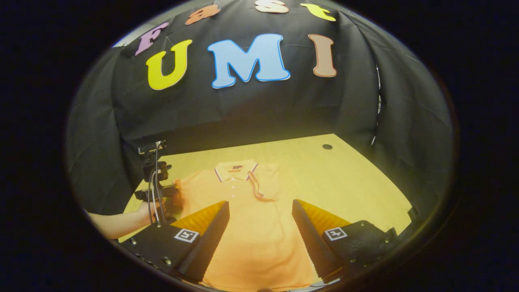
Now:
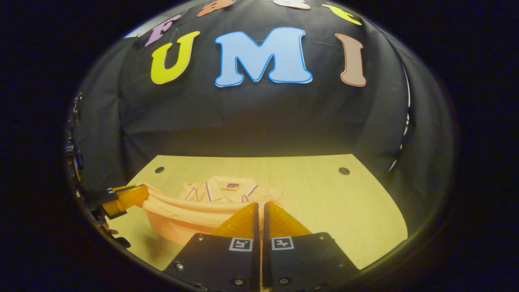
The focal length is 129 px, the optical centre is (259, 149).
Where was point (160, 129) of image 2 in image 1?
[163, 130]
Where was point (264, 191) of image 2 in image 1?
[264, 167]
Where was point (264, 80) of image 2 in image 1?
[252, 80]
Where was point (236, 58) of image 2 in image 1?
[228, 63]
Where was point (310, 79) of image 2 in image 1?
[289, 76]
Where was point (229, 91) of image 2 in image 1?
[225, 91]
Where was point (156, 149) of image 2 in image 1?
[159, 150]
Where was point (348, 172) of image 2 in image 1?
[331, 147]
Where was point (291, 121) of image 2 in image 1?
[277, 111]
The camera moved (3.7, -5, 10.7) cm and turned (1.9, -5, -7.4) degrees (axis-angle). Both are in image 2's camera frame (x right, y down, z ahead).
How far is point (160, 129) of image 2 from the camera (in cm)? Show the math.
Match in image 1: (163, 130)
Lens distortion: too large to triangulate
Depth ~ 50.0 cm
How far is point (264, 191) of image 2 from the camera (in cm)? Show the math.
Match in image 1: (264, 167)
Lens distortion: too large to triangulate
Depth ~ 37.9 cm
